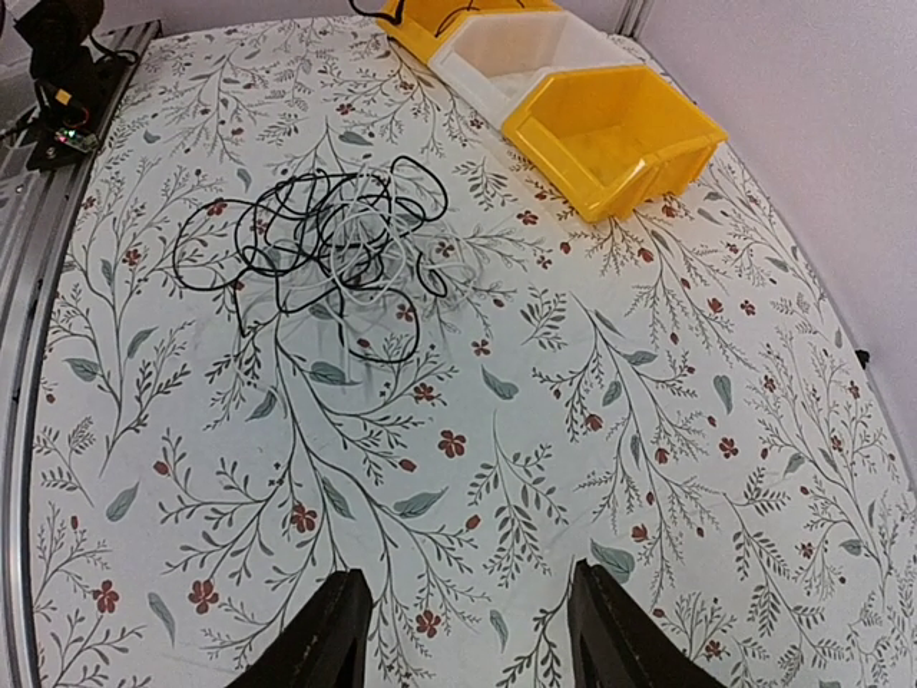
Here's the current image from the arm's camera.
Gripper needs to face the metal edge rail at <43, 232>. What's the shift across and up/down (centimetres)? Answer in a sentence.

Move the gripper 35.3 centimeters to the left and 4.1 centimeters up.

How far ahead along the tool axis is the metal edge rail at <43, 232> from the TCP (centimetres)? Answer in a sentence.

I'd say 25.2 centimeters.

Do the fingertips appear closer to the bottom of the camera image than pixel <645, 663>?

No.

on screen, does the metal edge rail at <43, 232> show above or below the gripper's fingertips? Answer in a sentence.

The metal edge rail at <43, 232> appears above the gripper's fingertips in the photo.

